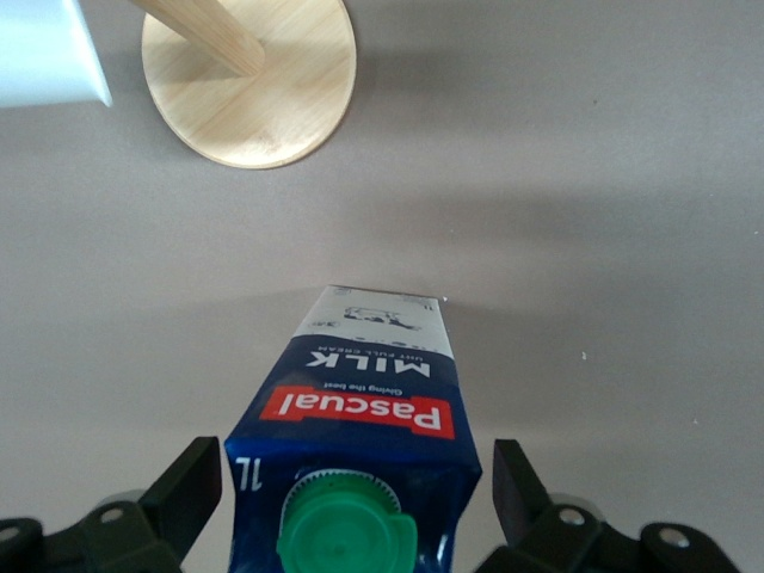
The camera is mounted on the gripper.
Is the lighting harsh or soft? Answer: Soft, with diffuse shadows
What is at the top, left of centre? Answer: It is a round wooden base with a wooden post rising from it.
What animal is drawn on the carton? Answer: A cow is drawn on the pale part of the carton.
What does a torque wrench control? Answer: How tightly a fastener is turned
